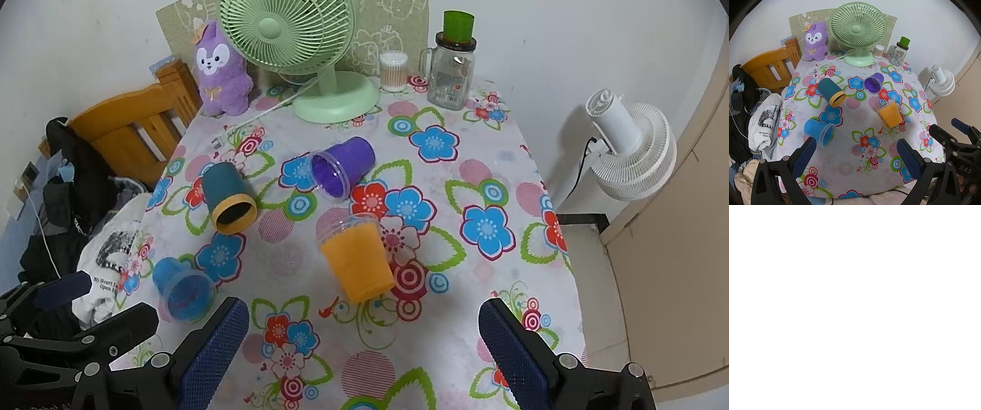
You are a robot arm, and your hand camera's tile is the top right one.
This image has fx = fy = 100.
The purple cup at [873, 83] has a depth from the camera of 39.5 cm.
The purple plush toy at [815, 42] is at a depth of 36.6 cm.
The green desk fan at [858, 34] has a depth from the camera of 27.3 cm.
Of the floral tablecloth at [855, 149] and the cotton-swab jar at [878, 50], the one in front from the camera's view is the floral tablecloth.
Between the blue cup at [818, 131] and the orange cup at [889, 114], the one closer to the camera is the blue cup.
